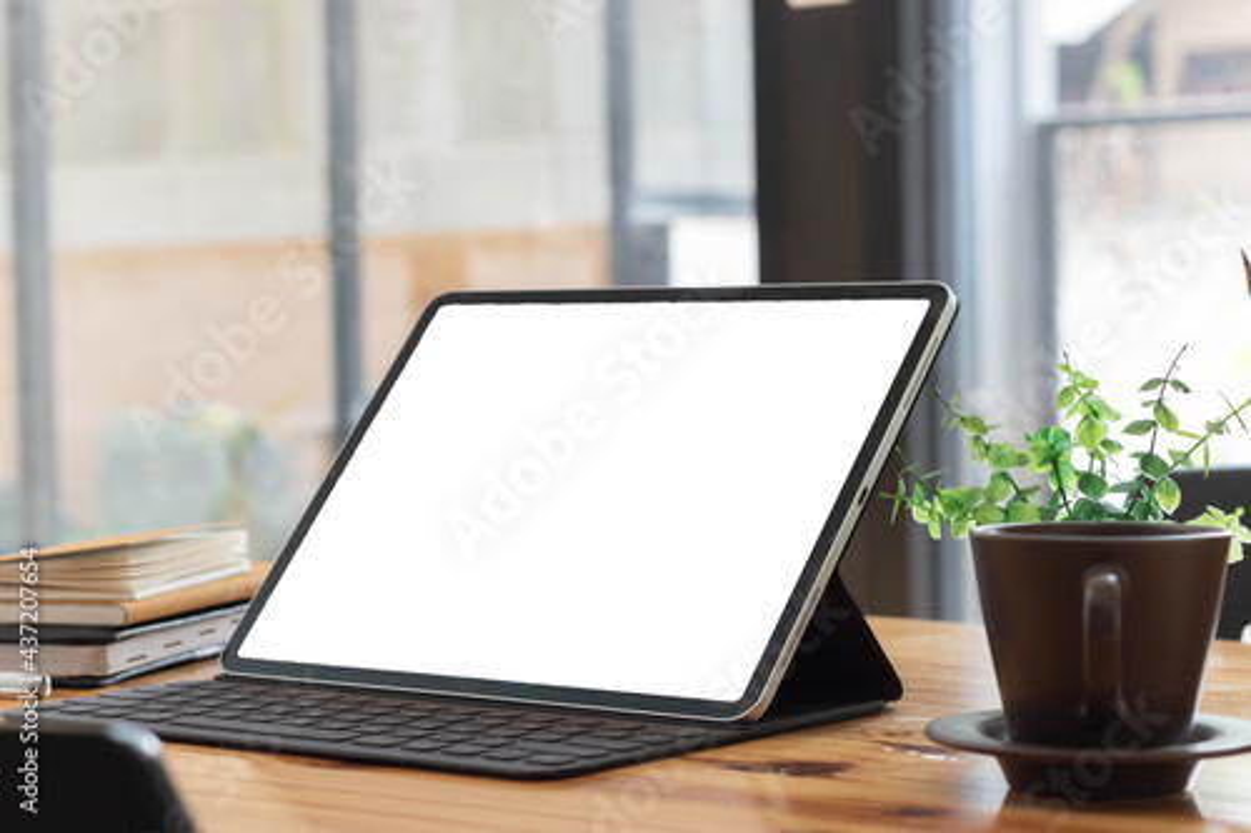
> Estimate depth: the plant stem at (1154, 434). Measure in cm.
115 cm
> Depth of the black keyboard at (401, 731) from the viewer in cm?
119 cm
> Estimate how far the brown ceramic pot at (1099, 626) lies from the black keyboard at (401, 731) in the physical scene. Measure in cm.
32 cm
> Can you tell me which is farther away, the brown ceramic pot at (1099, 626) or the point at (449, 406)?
the point at (449, 406)
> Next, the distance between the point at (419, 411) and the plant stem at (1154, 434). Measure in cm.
41 cm
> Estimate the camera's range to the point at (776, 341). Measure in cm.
131 cm
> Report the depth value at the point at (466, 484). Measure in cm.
135 cm
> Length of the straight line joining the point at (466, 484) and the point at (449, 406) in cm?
6 cm
